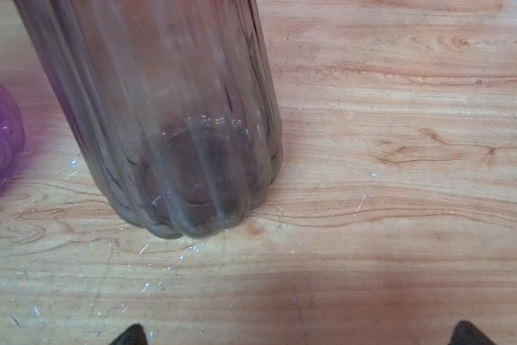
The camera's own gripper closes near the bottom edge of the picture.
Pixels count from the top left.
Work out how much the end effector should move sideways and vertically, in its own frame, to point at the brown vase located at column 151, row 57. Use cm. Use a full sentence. To center the brown vase located at column 151, row 57 on the tool axis, the gripper moves 5.1 centimetres left and 6.9 centimetres up.
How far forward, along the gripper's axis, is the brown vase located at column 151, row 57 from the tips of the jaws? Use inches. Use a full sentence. Depth-wise, along the approach, the brown vase located at column 151, row 57 lies in front of the fingers by 1.8 inches.
